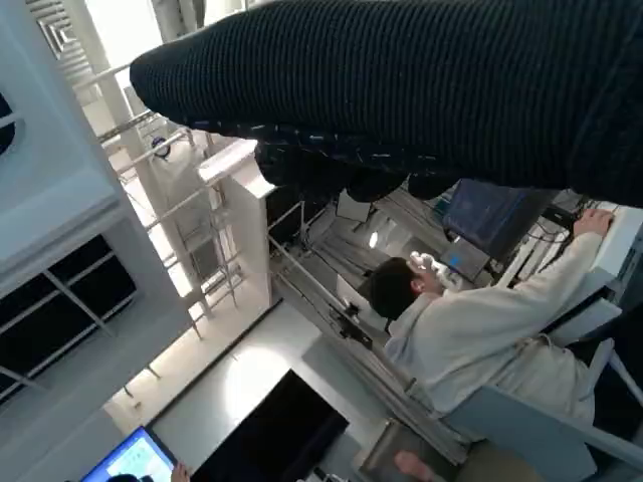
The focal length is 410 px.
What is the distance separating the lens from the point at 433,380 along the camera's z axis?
1.098 metres

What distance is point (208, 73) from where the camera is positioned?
7.5 centimetres

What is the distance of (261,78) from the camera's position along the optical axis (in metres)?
0.070

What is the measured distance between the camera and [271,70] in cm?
6.9

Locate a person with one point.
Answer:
(472,331)

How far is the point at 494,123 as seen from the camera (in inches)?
2.25

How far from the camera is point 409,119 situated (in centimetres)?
6.3

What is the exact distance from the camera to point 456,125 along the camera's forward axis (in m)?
0.060
